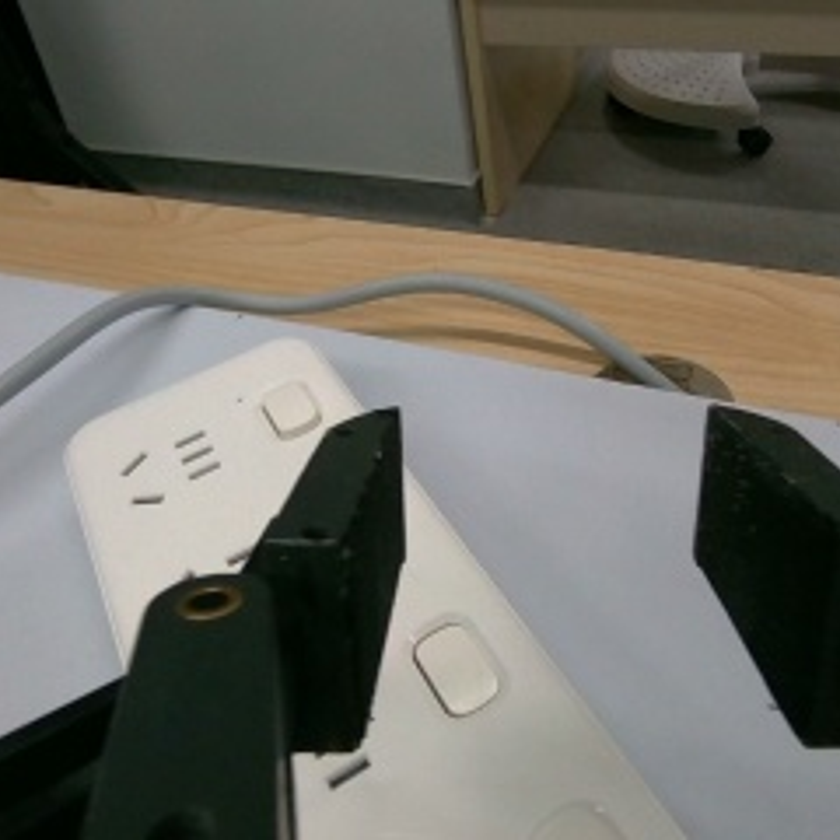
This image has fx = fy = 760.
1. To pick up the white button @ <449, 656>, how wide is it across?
~1.2 centimeters
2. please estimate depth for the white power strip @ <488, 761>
~12.8 centimeters
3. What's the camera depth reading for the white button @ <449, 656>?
~14.2 centimeters
